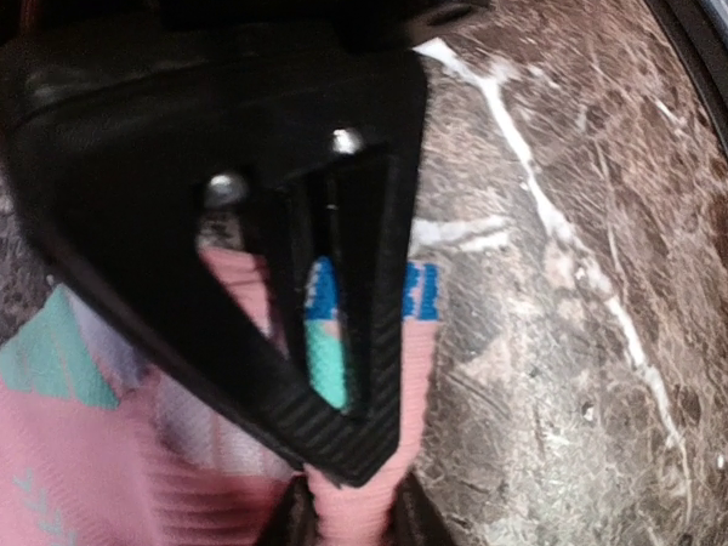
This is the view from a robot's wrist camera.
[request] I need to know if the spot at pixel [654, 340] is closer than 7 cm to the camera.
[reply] no
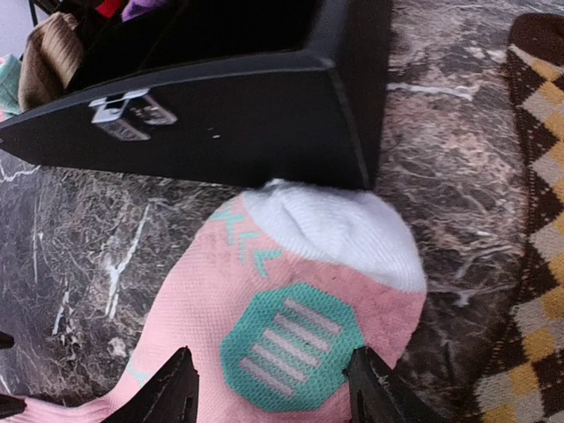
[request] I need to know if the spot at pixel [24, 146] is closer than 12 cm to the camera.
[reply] no
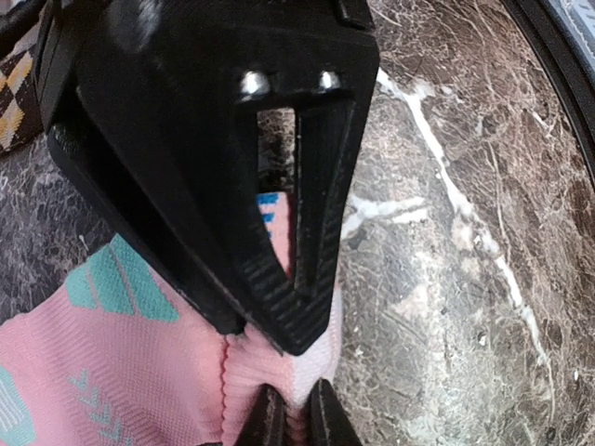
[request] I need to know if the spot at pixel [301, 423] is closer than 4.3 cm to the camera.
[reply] no
